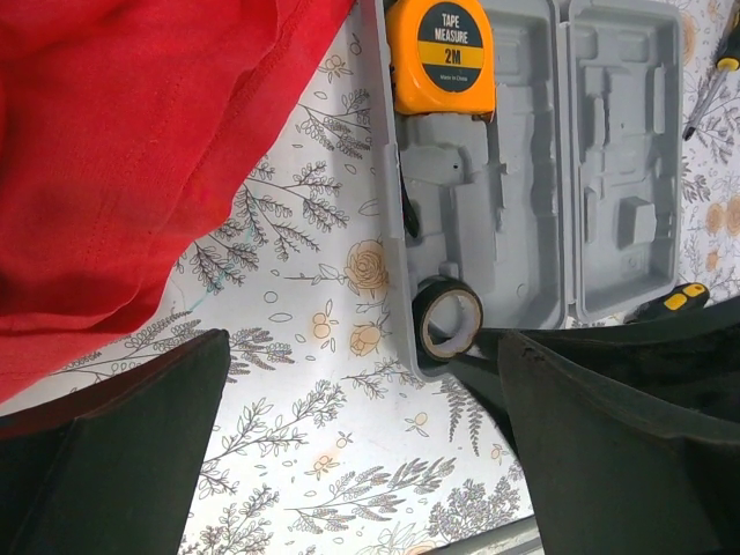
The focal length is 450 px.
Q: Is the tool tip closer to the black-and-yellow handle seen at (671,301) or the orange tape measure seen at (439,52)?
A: the orange tape measure
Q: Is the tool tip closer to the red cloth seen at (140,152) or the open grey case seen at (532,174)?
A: the red cloth
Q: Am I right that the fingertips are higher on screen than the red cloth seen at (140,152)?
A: no
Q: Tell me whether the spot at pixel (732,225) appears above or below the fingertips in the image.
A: above
